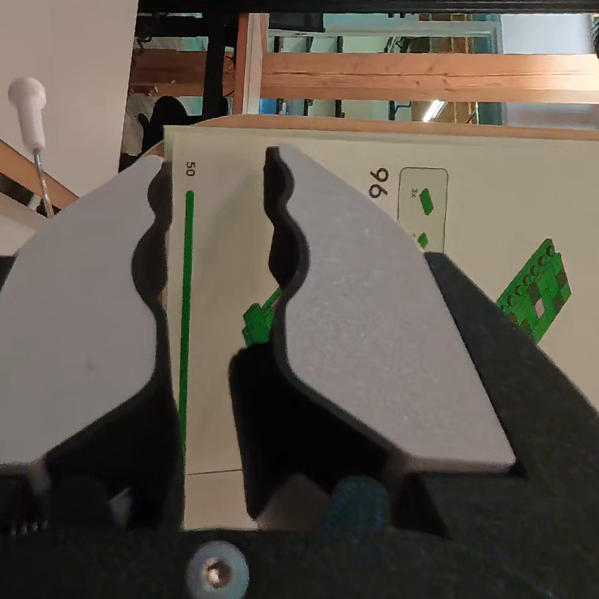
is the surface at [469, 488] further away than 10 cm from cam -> No
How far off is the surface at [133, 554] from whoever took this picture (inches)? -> 2.2 in, roughly.
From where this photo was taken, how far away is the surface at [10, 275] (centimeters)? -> Around 8.4 cm.
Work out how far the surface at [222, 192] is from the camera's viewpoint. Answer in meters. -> Depth: 0.151 m.
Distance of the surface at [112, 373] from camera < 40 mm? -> No
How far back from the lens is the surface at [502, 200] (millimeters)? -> Its depth is about 183 mm.
